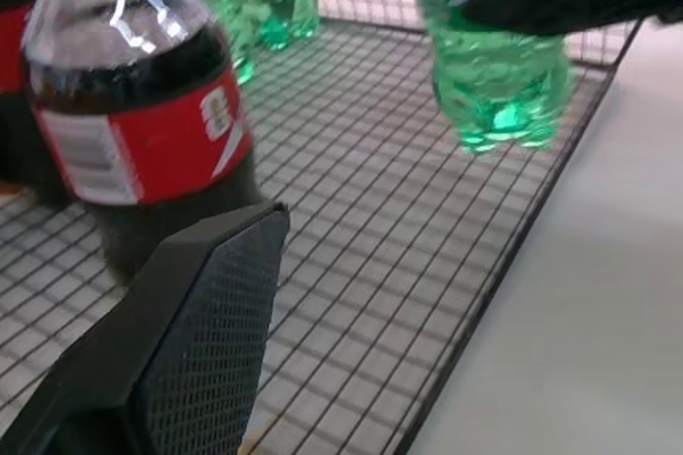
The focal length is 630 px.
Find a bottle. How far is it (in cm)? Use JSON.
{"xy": [134, 91], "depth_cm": 18.1}
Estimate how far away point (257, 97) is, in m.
0.37
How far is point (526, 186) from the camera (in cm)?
29.8
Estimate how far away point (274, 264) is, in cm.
9.8
